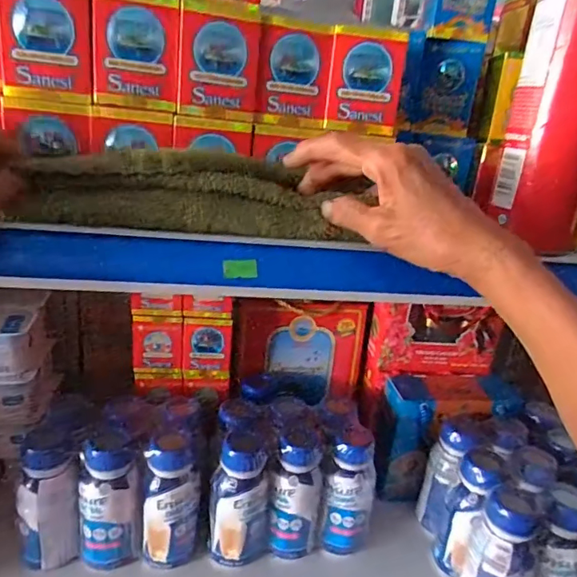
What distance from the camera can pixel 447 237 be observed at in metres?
0.276

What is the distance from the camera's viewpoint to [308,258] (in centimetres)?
32.8

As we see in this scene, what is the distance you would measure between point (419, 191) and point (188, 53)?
186 millimetres

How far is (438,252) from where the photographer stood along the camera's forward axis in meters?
0.279

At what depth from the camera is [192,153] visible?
1.057 ft

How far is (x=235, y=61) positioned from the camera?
34.1 centimetres

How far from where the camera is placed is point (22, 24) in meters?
0.326

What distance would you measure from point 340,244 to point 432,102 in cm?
21.3

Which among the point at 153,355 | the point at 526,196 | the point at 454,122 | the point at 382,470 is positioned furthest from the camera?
the point at 382,470

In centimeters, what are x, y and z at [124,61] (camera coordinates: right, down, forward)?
(-11.2, -15.4, 33.0)

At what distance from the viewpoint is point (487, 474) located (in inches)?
18.80

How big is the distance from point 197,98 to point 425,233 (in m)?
0.186

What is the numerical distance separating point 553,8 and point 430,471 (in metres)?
0.466

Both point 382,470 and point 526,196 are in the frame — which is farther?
point 382,470

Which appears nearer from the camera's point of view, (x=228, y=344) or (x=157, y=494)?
(x=157, y=494)

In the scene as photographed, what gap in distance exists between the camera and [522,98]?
0.368 metres

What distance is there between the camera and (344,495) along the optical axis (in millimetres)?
498

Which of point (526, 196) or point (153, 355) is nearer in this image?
point (526, 196)

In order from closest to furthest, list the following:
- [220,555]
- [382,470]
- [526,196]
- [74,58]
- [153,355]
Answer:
1. [74,58]
2. [526,196]
3. [220,555]
4. [153,355]
5. [382,470]

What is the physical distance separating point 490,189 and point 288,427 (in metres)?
0.307

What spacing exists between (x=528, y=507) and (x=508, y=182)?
290mm

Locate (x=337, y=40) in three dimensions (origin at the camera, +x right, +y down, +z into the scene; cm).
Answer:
(3.6, -18.0, 35.2)

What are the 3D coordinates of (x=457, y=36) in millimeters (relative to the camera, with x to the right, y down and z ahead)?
(147, -220, 423)
